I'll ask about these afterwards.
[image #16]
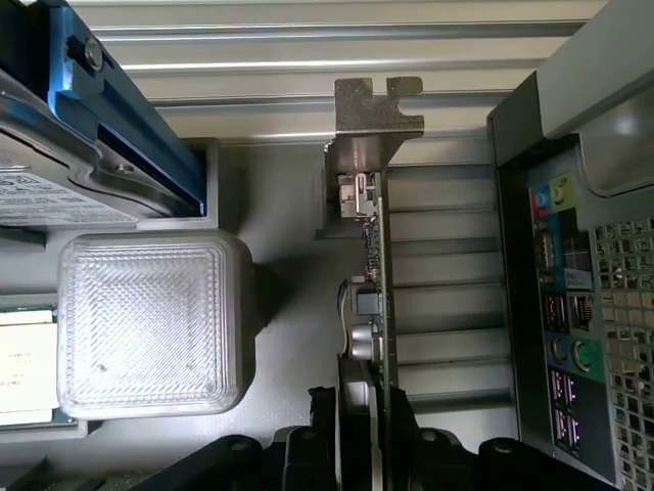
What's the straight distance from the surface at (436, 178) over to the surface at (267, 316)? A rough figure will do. Around 4 inches, point to point.
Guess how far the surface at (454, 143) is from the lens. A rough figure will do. The depth is 8 inches.
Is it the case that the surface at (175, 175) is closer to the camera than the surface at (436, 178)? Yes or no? Yes
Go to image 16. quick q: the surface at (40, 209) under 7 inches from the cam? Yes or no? Yes
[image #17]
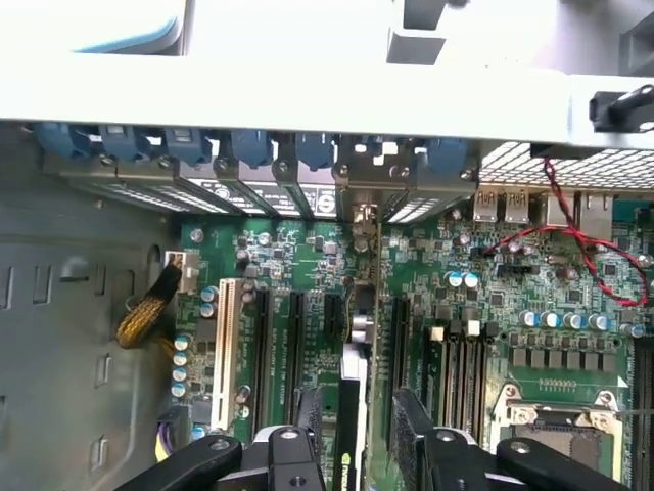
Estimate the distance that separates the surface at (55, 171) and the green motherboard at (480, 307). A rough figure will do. The distance is about 9 inches.
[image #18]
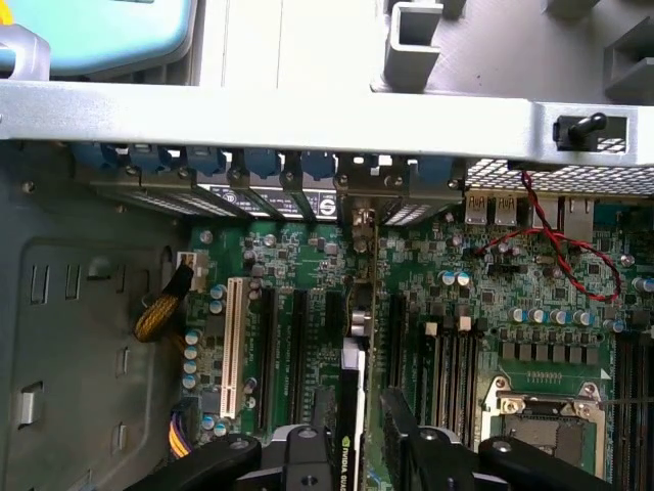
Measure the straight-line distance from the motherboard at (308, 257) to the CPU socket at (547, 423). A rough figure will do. Somewhere around 7 inches.
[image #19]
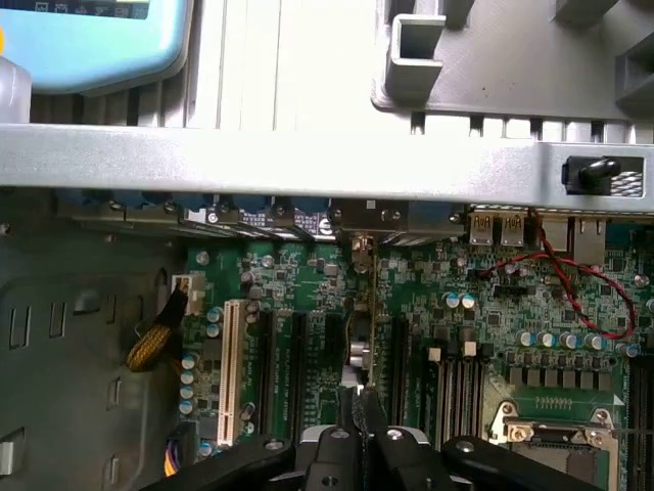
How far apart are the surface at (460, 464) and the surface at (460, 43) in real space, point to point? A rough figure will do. Straight line: 10 inches.
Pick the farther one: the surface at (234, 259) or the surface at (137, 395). The surface at (234, 259), it's more distant.
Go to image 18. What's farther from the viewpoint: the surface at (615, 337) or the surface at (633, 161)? The surface at (615, 337) sits farther back.
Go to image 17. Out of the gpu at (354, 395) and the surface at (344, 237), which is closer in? The gpu at (354, 395).
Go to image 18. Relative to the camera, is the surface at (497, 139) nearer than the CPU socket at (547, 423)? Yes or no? Yes
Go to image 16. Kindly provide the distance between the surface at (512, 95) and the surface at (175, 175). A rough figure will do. That's roughly 6 inches.
